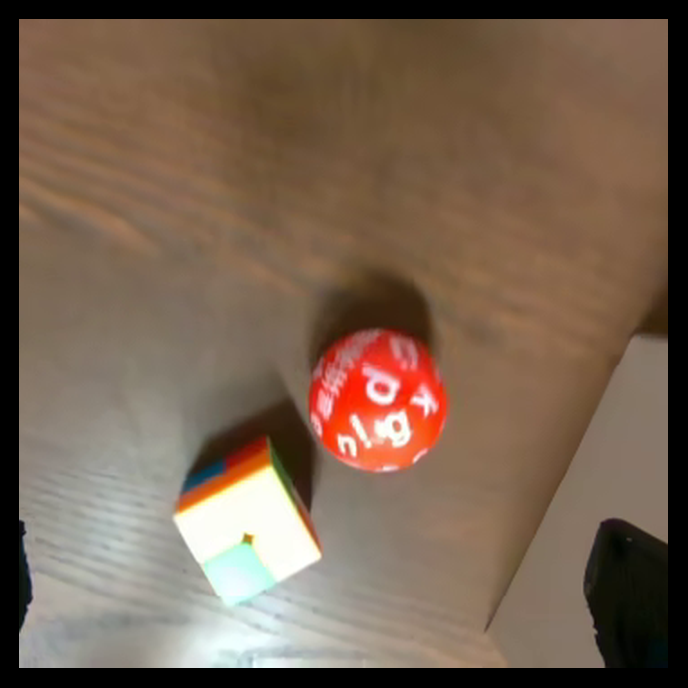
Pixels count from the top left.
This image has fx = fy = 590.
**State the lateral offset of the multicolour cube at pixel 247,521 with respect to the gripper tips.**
With respect to the gripper tips, the lateral displacement of the multicolour cube at pixel 247,521 is 2.2 centimeters to the left.

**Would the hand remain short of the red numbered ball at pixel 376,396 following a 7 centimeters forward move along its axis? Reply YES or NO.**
YES.

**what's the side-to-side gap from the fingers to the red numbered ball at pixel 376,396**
The off-center distance of the red numbered ball at pixel 376,396 from the gripper centerline is 3.3 centimeters to the right.

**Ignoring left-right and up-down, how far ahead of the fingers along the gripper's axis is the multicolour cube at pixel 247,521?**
The multicolour cube at pixel 247,521 lies ahead of the gripper tips, along the gripper axis, by 12.5 centimeters.

